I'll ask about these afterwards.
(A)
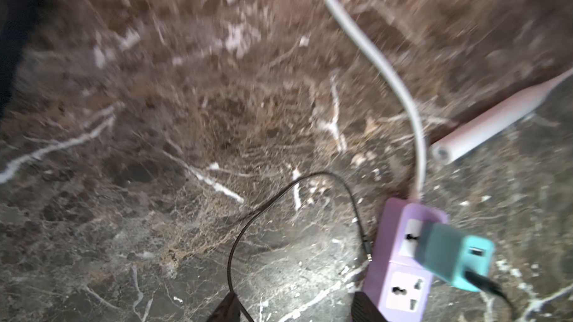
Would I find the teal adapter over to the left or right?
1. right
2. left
1.
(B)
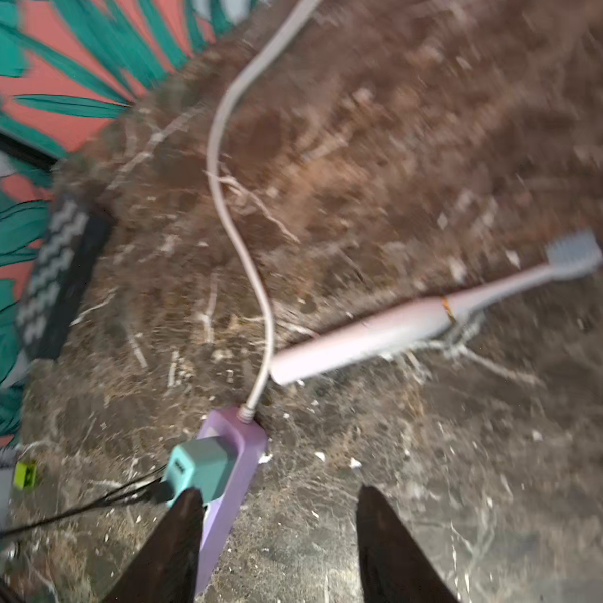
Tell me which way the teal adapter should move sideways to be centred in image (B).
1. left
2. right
2.
